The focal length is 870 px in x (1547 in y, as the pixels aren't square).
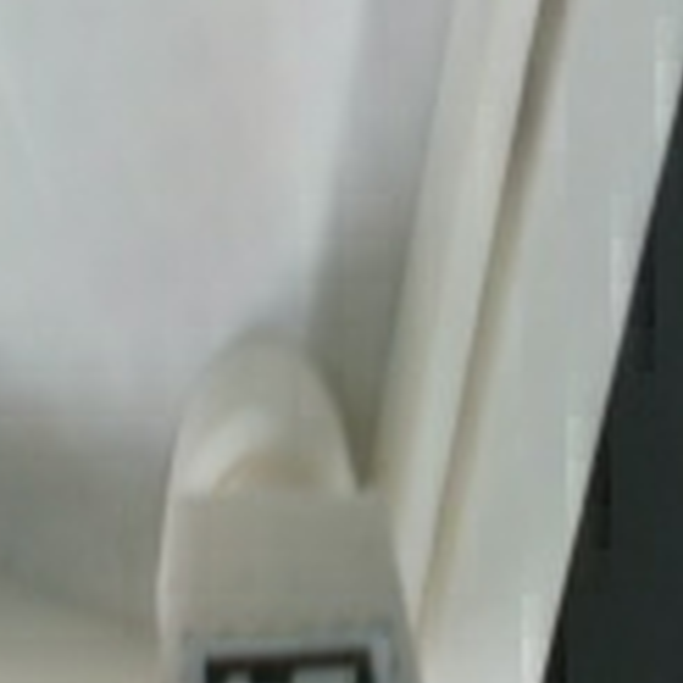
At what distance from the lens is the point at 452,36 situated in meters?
0.154

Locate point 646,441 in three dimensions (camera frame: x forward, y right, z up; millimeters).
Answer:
(177, 63, -12)

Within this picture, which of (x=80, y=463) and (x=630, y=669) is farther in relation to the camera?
(x=630, y=669)

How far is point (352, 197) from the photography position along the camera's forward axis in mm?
158

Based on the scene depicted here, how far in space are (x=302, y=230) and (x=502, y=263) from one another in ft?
0.126

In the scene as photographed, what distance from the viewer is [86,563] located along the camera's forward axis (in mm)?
161

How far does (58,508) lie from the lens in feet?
0.521

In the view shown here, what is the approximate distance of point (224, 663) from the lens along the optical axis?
0.102 meters

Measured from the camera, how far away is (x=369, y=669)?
103mm

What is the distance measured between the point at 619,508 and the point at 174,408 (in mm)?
90

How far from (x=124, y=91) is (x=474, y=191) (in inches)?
2.35

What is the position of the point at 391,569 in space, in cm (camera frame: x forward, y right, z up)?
(11.5, 0.7, -1.7)

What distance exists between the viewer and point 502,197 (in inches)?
5.35

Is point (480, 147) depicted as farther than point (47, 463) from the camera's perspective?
No

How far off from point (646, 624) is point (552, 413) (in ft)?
0.190

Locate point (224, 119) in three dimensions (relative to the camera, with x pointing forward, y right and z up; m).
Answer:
(0.153, -0.020, 0.021)

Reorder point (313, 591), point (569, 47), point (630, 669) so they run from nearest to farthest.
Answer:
point (313, 591) → point (569, 47) → point (630, 669)

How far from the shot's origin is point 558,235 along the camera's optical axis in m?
0.138

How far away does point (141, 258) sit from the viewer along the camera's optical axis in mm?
155

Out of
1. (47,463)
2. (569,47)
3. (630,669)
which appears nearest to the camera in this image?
(569,47)

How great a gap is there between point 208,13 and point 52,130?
1.09 inches

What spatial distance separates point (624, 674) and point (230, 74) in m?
0.108

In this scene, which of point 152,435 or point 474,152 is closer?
point 474,152
